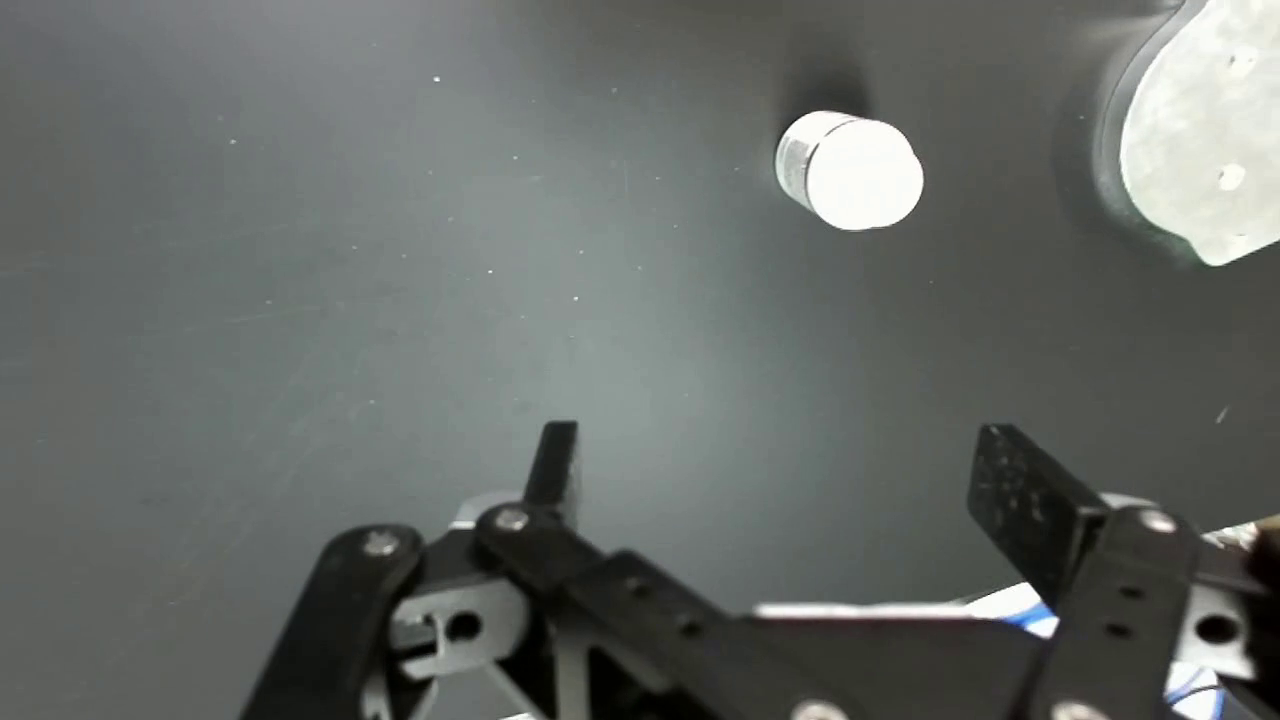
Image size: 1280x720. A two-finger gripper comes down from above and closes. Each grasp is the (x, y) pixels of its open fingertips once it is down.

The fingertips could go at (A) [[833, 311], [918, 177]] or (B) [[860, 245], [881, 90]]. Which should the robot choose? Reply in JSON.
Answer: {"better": "B", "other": "slips"}

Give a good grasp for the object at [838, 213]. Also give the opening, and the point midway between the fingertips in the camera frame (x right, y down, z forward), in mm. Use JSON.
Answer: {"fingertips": [[821, 238], [884, 101]], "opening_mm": 77, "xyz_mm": [112, -104, 397]}

